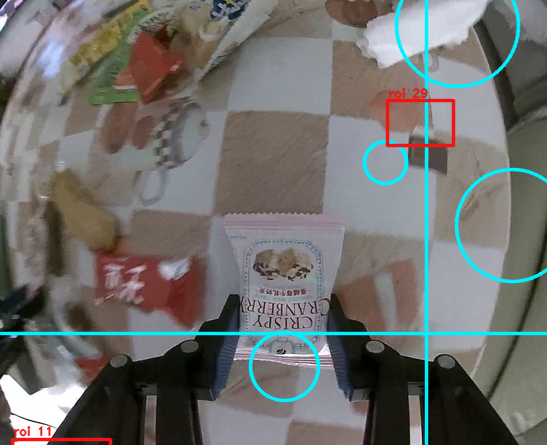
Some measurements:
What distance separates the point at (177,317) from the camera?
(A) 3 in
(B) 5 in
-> B
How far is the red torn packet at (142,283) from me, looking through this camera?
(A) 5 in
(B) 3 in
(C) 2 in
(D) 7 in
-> A
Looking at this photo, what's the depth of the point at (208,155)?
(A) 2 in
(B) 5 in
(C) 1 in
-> B
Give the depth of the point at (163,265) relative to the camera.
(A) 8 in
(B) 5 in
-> B
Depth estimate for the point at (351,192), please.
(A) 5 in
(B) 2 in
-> A
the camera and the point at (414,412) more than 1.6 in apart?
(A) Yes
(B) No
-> A
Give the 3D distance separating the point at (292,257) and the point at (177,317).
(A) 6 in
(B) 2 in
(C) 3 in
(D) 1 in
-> C
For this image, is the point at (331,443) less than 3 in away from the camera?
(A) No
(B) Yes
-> A
